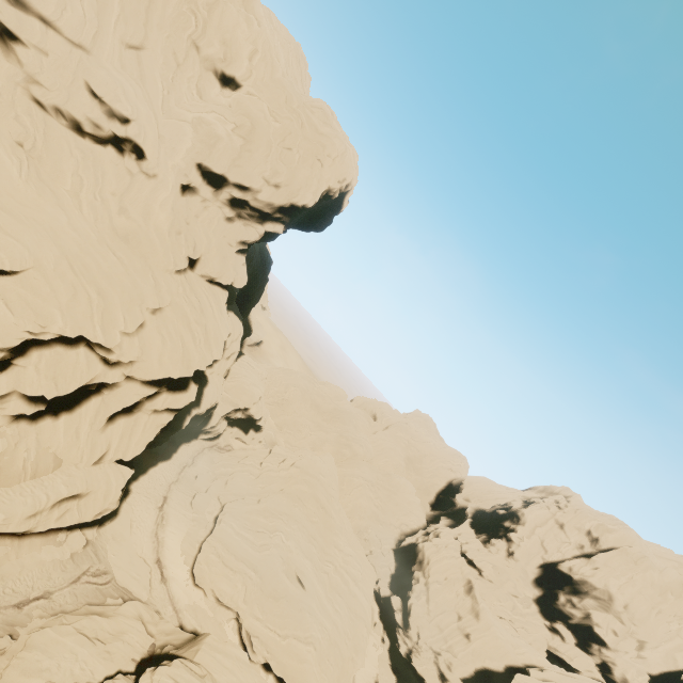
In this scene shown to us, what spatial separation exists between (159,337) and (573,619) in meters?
68.7

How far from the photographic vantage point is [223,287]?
116 feet

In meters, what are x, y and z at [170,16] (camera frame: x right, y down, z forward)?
(-14.52, -27.55, 28.95)

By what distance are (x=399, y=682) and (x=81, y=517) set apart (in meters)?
53.2

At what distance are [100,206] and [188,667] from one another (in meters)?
30.9

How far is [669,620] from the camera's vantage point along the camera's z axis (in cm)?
4703

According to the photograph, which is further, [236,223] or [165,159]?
[236,223]

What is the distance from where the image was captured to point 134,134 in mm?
26062

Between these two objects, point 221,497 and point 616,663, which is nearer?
point 221,497

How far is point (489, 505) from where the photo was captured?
240 ft

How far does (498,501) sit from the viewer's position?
73812mm

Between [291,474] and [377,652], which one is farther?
[377,652]

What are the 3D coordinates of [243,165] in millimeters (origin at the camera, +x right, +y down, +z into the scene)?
(-8846, -15904, 30938)

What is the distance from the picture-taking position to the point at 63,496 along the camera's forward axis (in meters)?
24.2

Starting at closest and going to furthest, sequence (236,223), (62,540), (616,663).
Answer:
(62,540) < (236,223) < (616,663)

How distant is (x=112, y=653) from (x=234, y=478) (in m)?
27.2

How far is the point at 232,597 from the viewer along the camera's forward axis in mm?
34125

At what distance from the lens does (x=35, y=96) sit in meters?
23.9

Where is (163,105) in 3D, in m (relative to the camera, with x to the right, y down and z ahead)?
(-15.06, -20.04, 28.95)

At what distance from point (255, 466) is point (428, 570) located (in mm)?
33513

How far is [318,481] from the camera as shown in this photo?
1898 inches

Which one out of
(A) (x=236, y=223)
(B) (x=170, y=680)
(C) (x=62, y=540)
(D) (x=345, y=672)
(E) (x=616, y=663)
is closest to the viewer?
(B) (x=170, y=680)

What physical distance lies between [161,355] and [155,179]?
1460 centimetres
